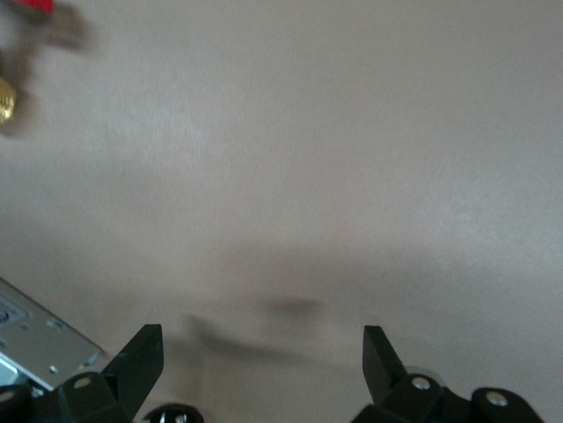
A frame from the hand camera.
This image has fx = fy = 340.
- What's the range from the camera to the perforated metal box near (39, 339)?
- It's 15.7 cm away.
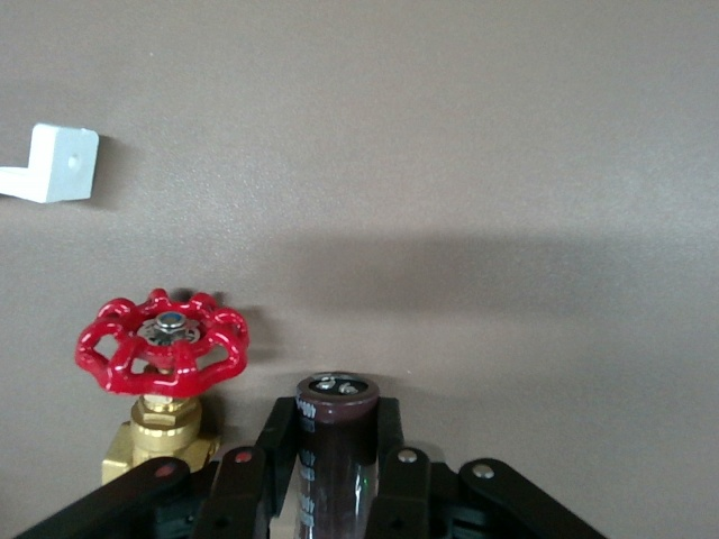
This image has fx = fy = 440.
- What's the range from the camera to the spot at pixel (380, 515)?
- It's 8.8 cm away.
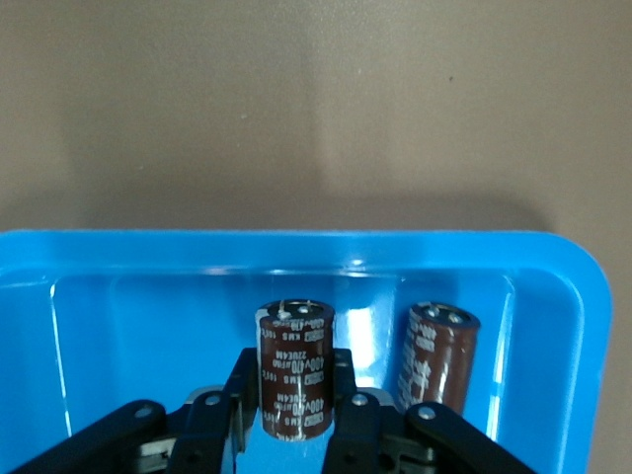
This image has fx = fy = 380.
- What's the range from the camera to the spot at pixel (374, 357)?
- It's 18.4 cm away.
